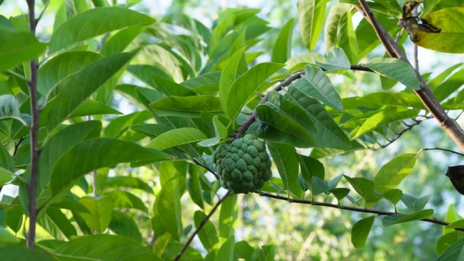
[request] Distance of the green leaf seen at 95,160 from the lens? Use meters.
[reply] 0.919
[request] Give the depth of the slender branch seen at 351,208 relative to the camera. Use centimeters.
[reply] 123.7
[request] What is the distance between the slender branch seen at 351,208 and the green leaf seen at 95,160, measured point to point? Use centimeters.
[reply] 44.9
